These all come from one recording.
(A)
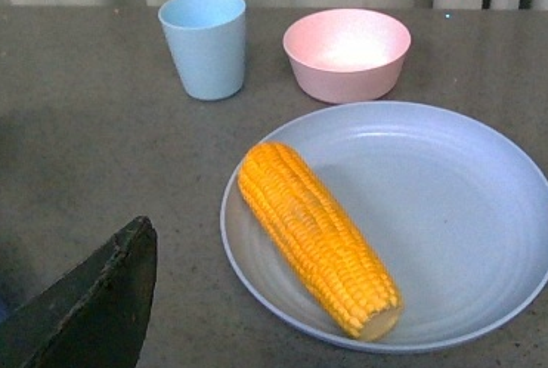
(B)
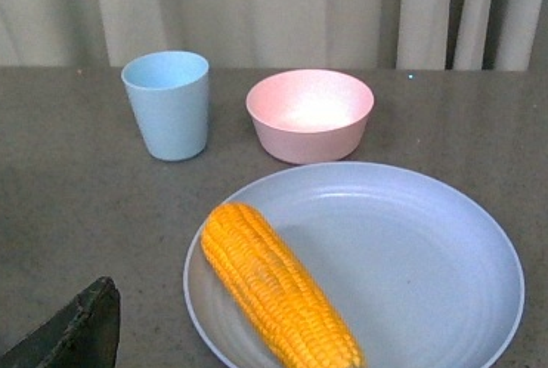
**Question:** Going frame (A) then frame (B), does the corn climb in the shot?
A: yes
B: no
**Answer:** B

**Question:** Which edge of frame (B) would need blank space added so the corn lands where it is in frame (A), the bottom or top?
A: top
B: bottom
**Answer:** B

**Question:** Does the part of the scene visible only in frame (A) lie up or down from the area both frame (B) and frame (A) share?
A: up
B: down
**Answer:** B

